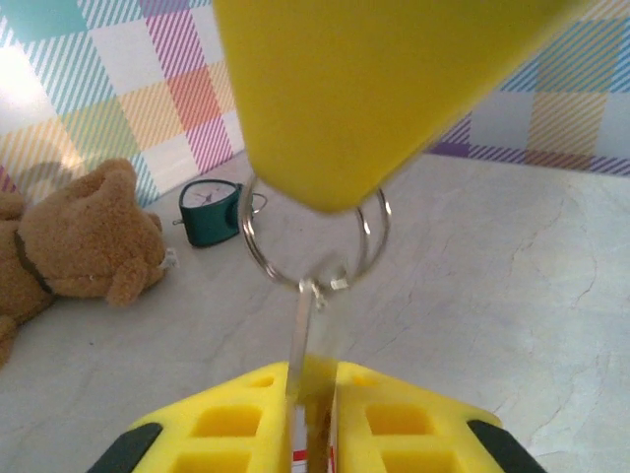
Estimate the distance from the camera to pixel (x=124, y=137). [mm] Answer in JSON.
Answer: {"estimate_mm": 586}
pixel (x=70, y=384) vs pixel (x=153, y=138), which is further away
Answer in JSON.
Answer: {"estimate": "pixel (x=153, y=138)"}
Range to pixel (x=470, y=392), in mm? Answer in JSON.
Answer: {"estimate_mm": 271}
